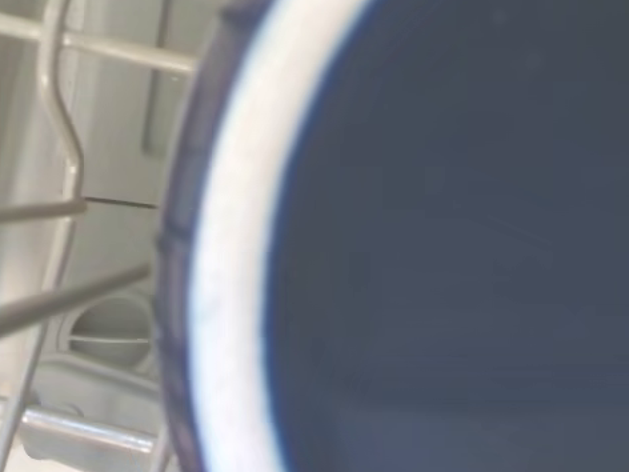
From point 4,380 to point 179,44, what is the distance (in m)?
0.139

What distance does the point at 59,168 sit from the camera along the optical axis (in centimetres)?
28.3

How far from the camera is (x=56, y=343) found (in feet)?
0.947

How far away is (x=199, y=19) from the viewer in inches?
11.38

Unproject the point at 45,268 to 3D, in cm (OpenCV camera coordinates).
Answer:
(-9.7, 1.2, 28.9)

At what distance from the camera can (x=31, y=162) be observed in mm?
280

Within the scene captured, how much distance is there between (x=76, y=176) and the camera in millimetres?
285

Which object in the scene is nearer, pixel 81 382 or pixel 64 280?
pixel 81 382

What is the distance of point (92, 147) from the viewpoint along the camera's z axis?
0.283 meters

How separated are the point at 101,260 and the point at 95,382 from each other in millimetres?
92

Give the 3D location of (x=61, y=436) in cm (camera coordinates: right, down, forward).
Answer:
(-6.4, 5.1, 20.4)

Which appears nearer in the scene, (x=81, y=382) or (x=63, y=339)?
(x=81, y=382)

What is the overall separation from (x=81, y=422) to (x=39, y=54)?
14.6 centimetres

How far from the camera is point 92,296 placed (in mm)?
291

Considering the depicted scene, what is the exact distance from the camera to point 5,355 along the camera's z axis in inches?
11.56

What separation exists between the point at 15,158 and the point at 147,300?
0.225ft
